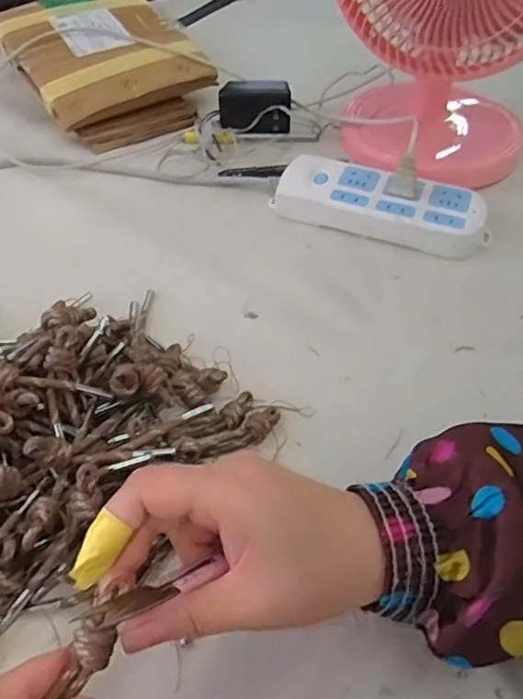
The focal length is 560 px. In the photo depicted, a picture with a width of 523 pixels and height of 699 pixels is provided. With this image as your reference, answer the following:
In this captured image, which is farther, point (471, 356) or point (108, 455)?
point (471, 356)

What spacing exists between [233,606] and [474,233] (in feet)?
1.178

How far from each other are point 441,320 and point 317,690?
0.865 ft

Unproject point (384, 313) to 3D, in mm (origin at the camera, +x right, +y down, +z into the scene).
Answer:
(98, -30, 442)

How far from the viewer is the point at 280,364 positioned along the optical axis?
40.5cm

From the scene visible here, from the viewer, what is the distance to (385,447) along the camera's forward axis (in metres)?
0.368

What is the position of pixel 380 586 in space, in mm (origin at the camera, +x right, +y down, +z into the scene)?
(49, 95, 240)

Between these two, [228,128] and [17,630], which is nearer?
[17,630]

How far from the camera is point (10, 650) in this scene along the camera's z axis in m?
0.300

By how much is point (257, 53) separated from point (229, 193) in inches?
18.83

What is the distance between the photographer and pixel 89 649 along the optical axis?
22.1cm

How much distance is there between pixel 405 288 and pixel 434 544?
0.831 ft

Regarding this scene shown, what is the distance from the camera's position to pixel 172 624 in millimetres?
229

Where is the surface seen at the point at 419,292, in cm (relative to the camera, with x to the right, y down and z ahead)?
(12.8, -4.8, 45.1)

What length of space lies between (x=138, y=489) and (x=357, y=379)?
0.206 m

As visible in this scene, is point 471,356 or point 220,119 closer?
point 471,356

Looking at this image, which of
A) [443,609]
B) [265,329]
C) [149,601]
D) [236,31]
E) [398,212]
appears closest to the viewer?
[149,601]

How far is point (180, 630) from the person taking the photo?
230mm

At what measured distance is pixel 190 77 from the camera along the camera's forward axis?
0.595m

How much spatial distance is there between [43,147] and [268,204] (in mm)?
244

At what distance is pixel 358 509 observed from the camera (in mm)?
252

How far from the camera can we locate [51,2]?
0.654m

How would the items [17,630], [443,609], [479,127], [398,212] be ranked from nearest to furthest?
[443,609] → [17,630] → [398,212] → [479,127]
